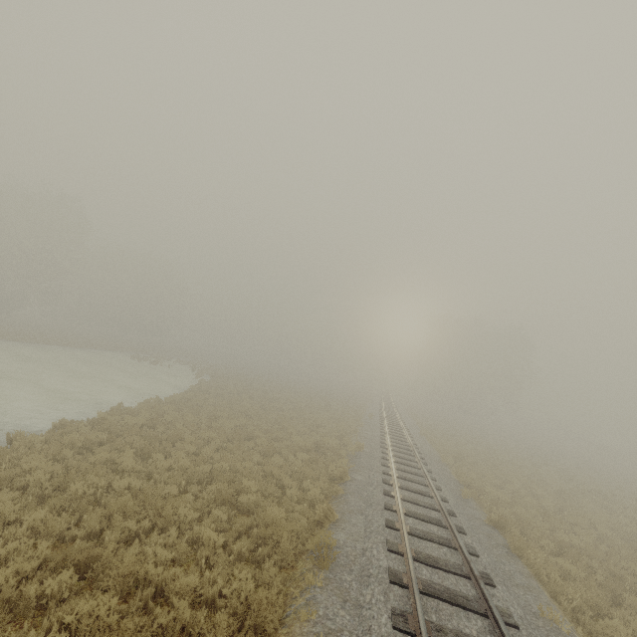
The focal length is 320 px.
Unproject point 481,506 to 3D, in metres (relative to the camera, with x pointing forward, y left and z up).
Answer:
(13.97, -7.14, -8.23)

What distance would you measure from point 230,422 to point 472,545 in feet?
40.6

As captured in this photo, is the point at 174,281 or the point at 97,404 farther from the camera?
the point at 174,281

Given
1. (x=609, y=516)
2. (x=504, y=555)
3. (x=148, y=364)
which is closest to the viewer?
(x=504, y=555)

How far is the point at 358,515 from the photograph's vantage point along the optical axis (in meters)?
9.77

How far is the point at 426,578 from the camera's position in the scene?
7.11 meters

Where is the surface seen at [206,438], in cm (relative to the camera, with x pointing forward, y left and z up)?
(1396, 491, -526)

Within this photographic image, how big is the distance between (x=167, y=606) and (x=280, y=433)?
11.3 metres

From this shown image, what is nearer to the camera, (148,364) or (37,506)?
(37,506)

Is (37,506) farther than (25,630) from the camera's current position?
Yes

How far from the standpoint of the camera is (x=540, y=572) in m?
9.25

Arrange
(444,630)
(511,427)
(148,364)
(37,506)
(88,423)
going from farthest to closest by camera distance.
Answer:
(511,427)
(148,364)
(88,423)
(37,506)
(444,630)

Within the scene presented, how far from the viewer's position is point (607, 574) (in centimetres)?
994

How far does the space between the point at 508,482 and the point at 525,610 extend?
42.3ft
